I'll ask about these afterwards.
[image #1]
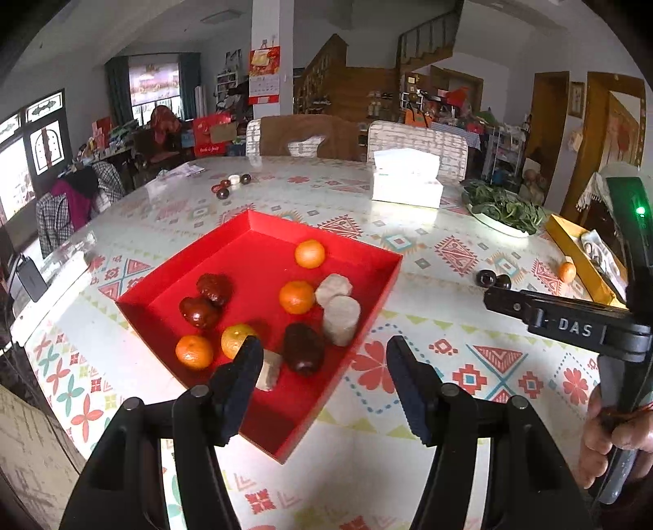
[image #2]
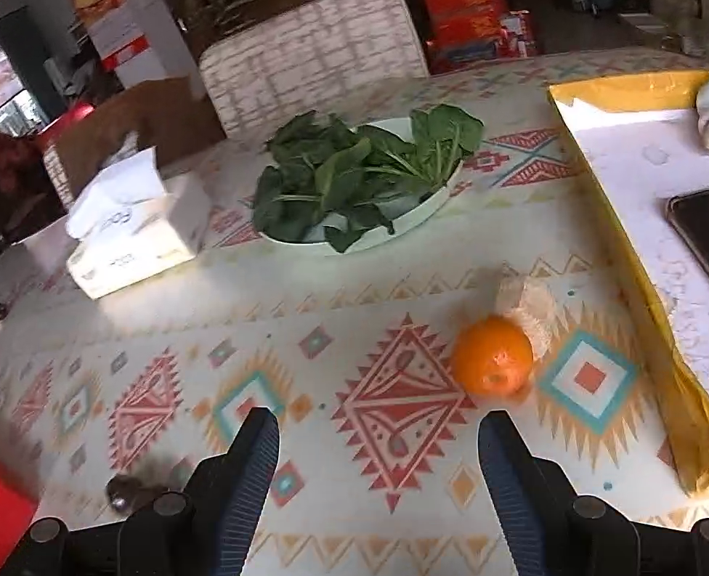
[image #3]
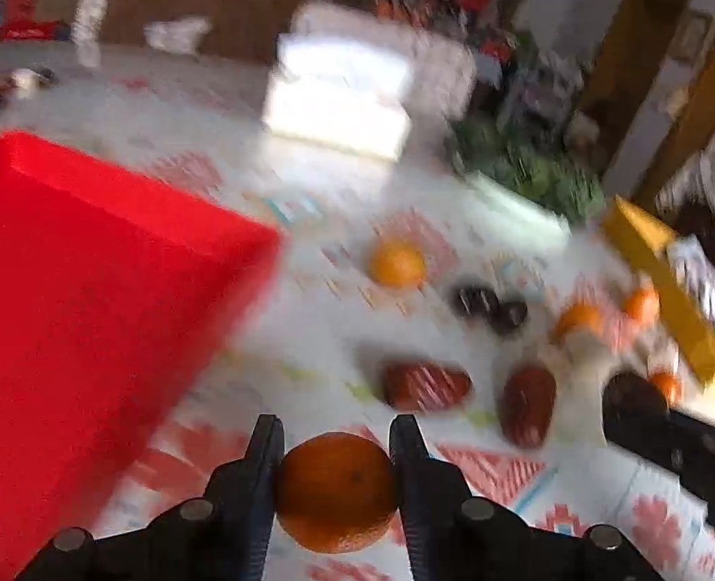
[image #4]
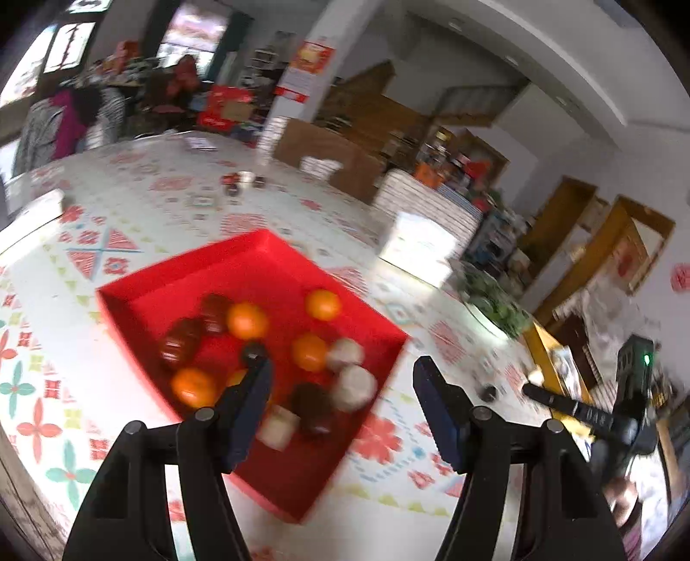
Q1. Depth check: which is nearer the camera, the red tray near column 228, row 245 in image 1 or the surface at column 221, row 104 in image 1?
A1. the red tray near column 228, row 245 in image 1

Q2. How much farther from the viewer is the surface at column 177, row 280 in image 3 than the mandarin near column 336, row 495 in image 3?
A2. 11.4 cm

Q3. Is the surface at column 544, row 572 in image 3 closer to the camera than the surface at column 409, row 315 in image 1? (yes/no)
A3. yes

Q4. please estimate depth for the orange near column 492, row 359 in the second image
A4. 17.8 cm

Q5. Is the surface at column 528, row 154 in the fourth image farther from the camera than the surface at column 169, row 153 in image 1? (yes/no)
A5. yes

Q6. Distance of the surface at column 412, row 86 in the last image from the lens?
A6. 354.1 cm

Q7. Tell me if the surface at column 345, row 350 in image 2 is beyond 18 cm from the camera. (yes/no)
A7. yes

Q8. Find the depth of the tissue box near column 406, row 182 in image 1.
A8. 42.8 cm

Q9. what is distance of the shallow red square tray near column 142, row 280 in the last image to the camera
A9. 19.3 cm

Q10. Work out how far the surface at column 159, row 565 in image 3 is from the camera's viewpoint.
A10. 5.7 cm

